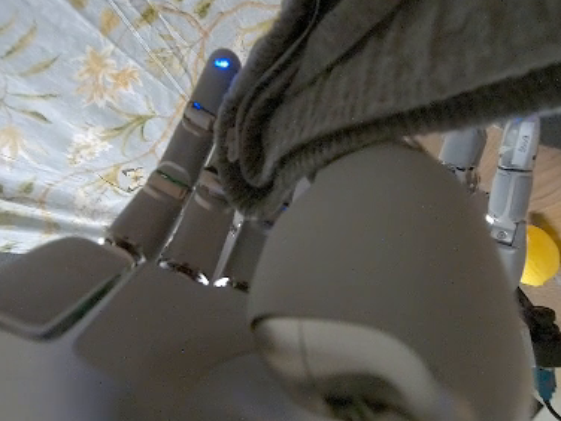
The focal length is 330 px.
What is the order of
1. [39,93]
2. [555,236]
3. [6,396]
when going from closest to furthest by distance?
[6,396] < [555,236] < [39,93]

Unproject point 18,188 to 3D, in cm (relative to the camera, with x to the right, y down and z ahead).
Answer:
(-47.2, -3.6, 57.1)

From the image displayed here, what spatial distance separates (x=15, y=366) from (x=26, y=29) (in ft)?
1.61

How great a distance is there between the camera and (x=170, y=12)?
18.71 inches

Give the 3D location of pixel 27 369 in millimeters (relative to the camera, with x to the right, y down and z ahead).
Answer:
(-38, 22, 48)

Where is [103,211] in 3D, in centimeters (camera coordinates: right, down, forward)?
(-41.7, 0.1, 75.8)

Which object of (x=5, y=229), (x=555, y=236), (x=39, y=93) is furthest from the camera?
(x=5, y=229)

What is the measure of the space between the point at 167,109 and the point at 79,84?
166 millimetres

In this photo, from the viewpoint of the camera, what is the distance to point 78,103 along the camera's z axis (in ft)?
1.66

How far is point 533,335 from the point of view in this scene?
272mm

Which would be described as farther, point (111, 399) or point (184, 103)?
point (184, 103)

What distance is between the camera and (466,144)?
25.0cm

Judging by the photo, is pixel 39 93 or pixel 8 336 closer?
pixel 8 336

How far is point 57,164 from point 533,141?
0.67 meters

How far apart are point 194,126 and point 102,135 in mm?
552

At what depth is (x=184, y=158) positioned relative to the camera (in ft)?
0.38

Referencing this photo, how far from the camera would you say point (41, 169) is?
1.857 ft

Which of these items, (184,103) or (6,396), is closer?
(6,396)

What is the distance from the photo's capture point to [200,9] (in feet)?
1.64

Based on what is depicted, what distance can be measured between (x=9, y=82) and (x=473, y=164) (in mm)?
550

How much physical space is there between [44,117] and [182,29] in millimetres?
249

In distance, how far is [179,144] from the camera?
11.8 cm

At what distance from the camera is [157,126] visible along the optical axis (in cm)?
64.2
